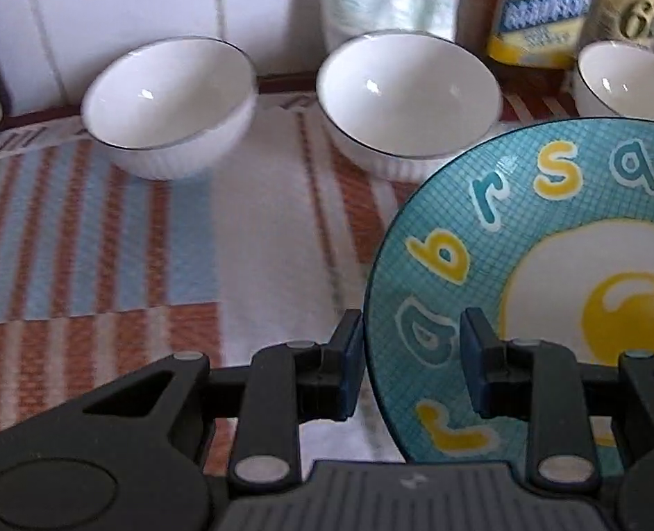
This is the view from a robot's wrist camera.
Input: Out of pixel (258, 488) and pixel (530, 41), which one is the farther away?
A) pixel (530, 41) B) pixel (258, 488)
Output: A
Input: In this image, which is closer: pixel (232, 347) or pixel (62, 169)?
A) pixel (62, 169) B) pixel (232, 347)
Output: B
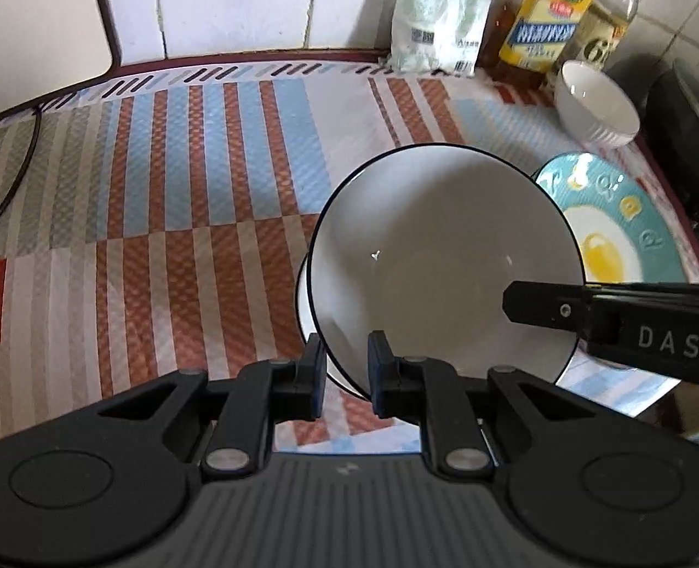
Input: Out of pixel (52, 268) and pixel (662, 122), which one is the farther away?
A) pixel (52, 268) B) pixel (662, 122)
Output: B
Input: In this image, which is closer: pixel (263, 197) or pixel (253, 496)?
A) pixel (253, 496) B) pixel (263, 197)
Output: A
